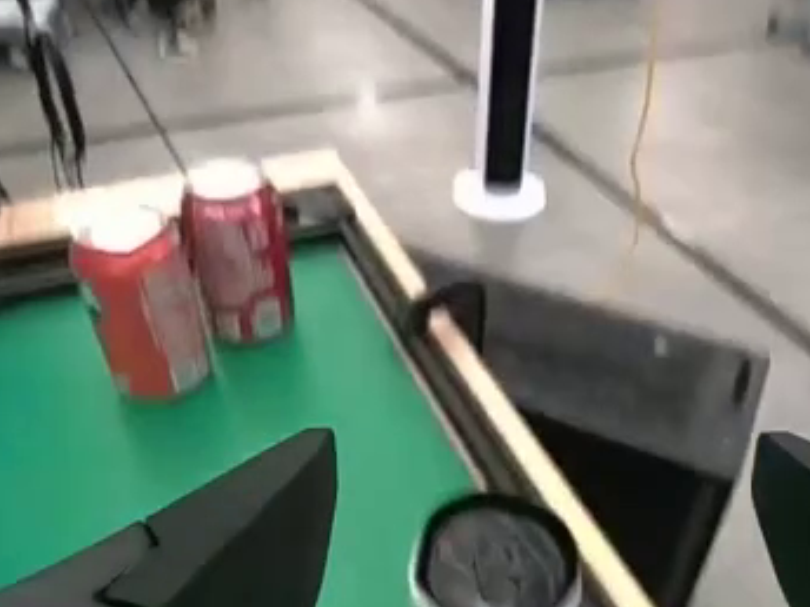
[request] Wider than 100 mm? I mean the red can located at (x=130, y=269). Yes or no?
[reply] no
[request] Please give distance of the black-topped can located at (x=498, y=589) from the red can located at (x=130, y=269). (Unit: millimeters)
[reply] 314 mm
[request] The red can located at (x=130, y=269) — how long is it (millimeters)?
[reply] 122 mm
[request] camera to the black-topped can located at (x=498, y=589) distance pls
(Unit: millimeters)
[reply] 243 mm
